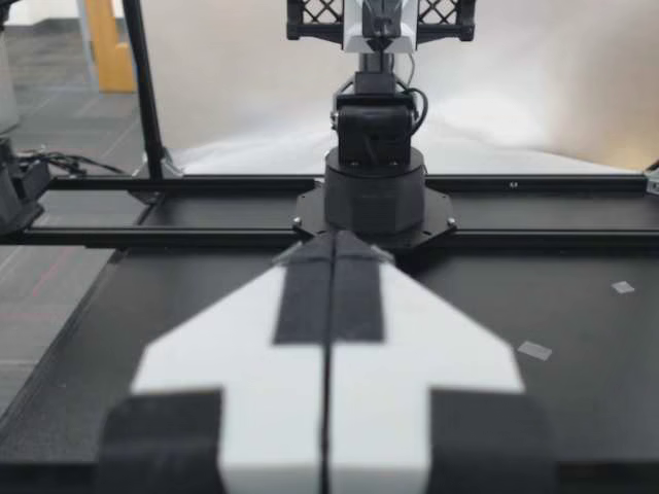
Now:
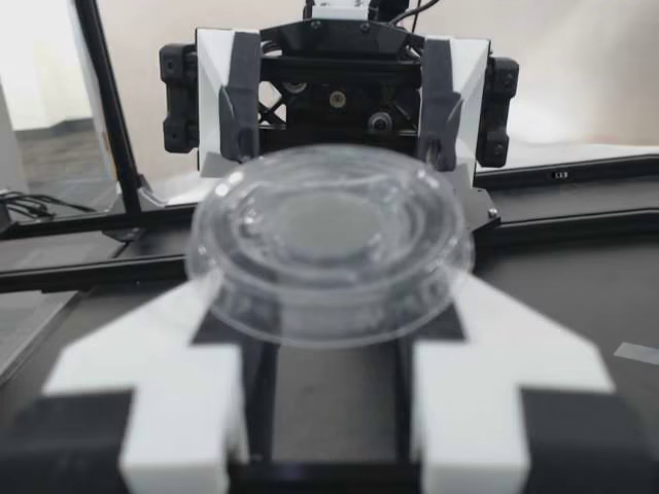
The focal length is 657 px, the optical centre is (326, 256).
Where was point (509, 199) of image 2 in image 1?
[466, 202]
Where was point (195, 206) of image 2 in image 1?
[209, 178]
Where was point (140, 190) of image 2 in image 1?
[163, 161]
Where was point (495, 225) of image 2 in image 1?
[452, 232]
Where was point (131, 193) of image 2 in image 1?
[155, 163]
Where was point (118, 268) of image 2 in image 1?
[152, 234]
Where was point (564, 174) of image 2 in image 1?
[515, 185]
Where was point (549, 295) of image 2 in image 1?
[483, 296]
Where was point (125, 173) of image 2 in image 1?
[152, 146]
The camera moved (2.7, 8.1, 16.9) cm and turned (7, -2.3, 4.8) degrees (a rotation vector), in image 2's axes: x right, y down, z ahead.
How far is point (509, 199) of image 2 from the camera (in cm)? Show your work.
Match in image 1: (466, 202)
Lens distortion: small
Corrected for the turn = (466, 202) rotated by (-7, 2.3, -4.8) degrees = (492, 269)
Disparity in y = 269 - 199 = 70 px
Pixels from centre = 269 - 256 = 13 px
Depth = (focal length * move down - pixels from centre * move ahead) / disparity = (657 * 8.1 - 13 * 16.9) / 70 = (5321.7 - 219.7) / 70 = 5102 / 70 = 72.9 cm
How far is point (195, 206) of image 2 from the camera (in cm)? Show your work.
Match in image 1: (209, 178)
Lens distortion: small
Corrected for the turn = (209, 178) rotated by (-7, 2.3, -4.8) degrees = (234, 268)
Disparity in y = 268 - 206 = 62 px
Pixels from centre = 268 - 256 = 12 px
Depth = (focal length * move down - pixels from centre * move ahead) / disparity = (657 * 8.1 - 12 * 16.9) / 62 = (5321.7 - 202.8) / 62 = 5118.9 / 62 = 82.6 cm
